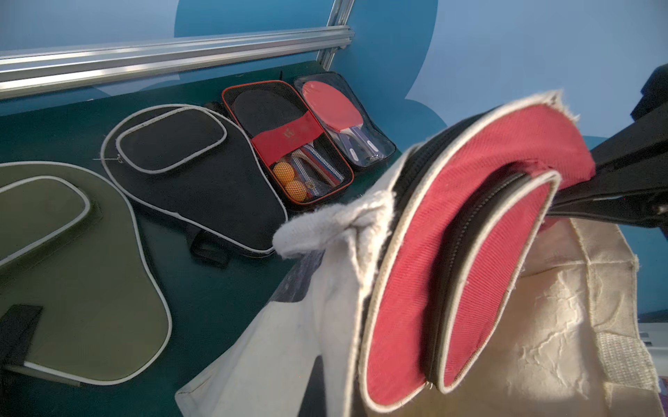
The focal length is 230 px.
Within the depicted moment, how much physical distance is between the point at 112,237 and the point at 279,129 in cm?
29.2

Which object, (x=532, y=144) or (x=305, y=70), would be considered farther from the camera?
(x=305, y=70)

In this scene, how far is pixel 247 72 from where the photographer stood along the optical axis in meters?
0.493

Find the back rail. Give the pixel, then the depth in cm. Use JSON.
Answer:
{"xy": [144, 50], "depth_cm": 35.4}

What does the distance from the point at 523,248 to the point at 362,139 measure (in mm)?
444

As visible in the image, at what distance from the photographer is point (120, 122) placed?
0.323 m

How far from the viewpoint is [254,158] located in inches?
14.97

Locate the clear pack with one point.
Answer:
[343, 119]

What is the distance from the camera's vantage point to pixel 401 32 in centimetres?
55.5

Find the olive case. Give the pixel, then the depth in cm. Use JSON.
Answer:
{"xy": [72, 271], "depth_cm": 25.0}

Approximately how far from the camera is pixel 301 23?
544mm

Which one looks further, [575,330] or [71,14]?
[71,14]

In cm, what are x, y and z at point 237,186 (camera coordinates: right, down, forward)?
(-13.9, -4.9, 34.9)

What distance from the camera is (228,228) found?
0.319 m

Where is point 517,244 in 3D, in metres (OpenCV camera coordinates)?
(0.104, 0.012, 0.129)

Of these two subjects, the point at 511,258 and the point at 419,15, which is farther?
the point at 419,15

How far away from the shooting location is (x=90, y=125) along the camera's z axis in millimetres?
327

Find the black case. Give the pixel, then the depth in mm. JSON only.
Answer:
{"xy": [202, 180], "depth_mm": 332}

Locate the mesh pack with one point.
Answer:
(289, 144)

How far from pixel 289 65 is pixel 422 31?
0.316 metres

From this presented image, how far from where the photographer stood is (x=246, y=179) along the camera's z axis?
1.176 ft

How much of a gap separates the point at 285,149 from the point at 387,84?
388 mm
